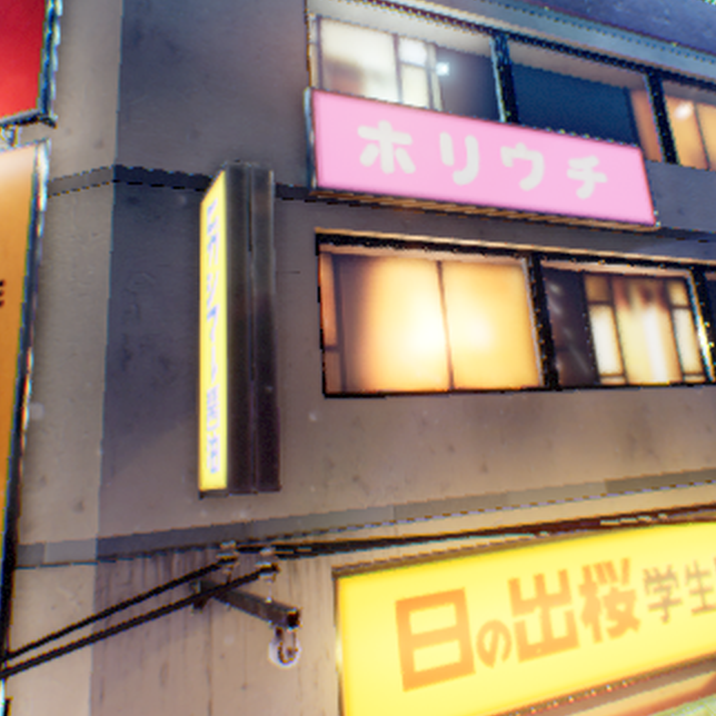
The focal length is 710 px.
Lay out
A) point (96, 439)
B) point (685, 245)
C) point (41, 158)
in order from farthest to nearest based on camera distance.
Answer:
point (685, 245) → point (41, 158) → point (96, 439)

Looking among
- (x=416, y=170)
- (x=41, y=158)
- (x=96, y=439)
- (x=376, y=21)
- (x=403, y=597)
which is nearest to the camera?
(x=96, y=439)

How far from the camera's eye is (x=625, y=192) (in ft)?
27.8

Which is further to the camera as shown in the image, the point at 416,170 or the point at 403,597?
the point at 416,170

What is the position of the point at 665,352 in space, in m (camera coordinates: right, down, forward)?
(4.10, -0.12, 9.28)

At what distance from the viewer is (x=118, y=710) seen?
5609 millimetres

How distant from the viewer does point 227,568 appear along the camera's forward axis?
16.6ft

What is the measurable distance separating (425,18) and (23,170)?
4.83 m

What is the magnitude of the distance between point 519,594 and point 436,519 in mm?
1181

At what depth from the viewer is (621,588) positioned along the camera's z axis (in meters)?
7.69

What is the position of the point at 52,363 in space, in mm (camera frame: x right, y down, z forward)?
(-2464, -17, 6091)

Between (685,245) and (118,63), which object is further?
(685,245)

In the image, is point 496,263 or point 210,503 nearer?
point 210,503

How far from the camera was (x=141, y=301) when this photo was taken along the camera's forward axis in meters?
6.07

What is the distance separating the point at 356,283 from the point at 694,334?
507 cm

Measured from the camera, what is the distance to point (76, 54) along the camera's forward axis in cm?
651

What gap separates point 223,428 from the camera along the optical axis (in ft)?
17.8

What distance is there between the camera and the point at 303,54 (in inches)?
279

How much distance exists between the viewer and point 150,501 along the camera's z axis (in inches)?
231

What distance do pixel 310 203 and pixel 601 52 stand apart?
522 centimetres

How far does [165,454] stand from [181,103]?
3.15 m

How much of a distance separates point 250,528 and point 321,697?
140cm

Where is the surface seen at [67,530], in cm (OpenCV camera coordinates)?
(-214, 121, 581)
